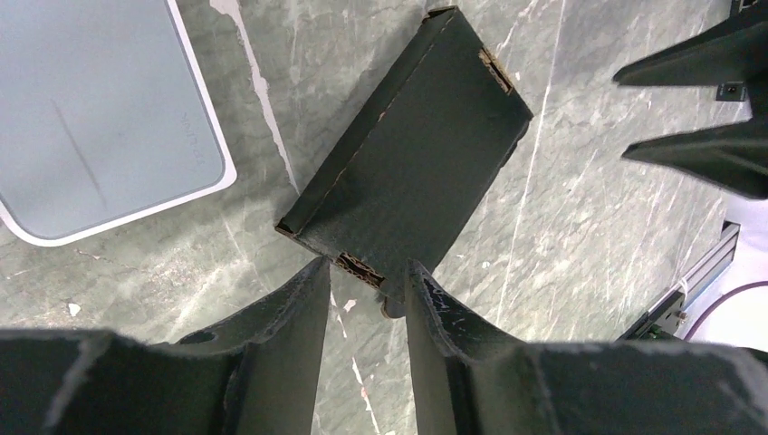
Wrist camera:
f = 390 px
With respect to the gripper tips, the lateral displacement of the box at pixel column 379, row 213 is 0.4 cm right.
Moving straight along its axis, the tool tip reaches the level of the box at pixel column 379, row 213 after 3.8 cm.
